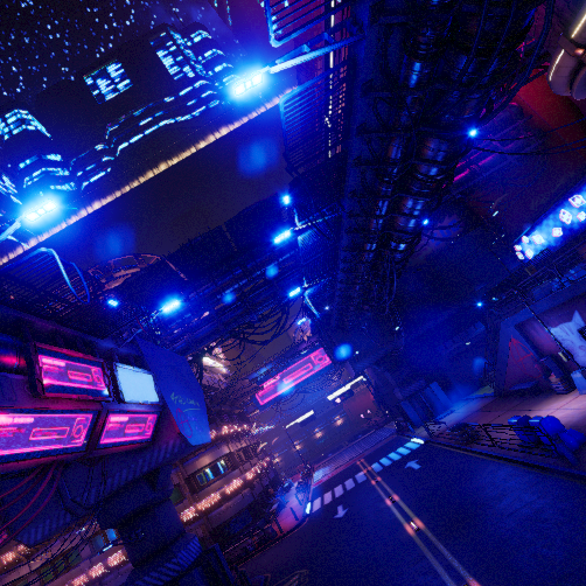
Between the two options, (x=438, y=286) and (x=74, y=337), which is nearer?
(x=74, y=337)

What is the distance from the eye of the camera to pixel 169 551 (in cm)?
1602

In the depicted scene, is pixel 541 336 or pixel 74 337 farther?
pixel 541 336

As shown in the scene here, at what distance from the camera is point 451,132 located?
11.8 m

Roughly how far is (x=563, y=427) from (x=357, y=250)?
11406mm

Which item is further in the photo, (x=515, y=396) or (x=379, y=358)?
(x=379, y=358)

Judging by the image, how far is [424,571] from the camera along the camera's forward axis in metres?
11.2

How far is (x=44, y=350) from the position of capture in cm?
1026

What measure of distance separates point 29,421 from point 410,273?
37322mm

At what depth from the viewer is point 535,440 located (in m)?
15.4

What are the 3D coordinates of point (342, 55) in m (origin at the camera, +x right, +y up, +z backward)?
(5.74, 27.98, -46.99)

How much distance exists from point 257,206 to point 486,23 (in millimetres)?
17536

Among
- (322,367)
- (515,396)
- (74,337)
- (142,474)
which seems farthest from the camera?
(322,367)

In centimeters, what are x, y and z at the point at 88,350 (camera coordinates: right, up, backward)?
(-834, -238, -1469)

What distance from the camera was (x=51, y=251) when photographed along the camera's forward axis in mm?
9625

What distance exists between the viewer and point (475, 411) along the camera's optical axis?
90.6ft

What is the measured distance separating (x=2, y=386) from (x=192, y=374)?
15968 mm

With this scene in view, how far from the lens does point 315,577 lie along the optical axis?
15.4 metres

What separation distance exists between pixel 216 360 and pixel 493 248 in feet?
112

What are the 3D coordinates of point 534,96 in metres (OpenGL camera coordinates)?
(18.38, 14.91, -30.71)

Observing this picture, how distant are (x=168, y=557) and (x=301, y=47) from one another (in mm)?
19728

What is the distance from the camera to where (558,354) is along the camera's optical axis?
20.1 meters

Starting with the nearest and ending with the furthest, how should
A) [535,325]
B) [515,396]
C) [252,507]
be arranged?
[535,325] → [515,396] → [252,507]
